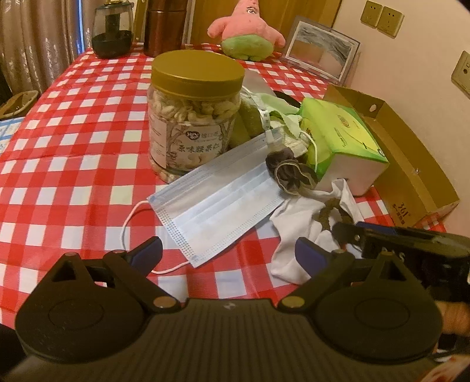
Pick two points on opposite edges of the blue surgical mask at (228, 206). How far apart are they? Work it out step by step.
Real size ~ 8.6 cm
Edges: (204, 164), (244, 233)
Apparent size = sqrt((244 - 204)**2 + (233 - 164)**2) = 80 px
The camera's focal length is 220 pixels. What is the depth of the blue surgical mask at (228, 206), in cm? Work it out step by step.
Distance = focal length * real size / apparent size = 220 * 8.6 / 80 = 23.6 cm
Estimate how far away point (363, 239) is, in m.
0.15
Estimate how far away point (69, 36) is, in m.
0.97
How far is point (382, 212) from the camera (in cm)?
28.8
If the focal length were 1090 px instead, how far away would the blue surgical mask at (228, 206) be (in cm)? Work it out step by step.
Distance = focal length * real size / apparent size = 1090 * 8.6 / 80 = 117.2 cm
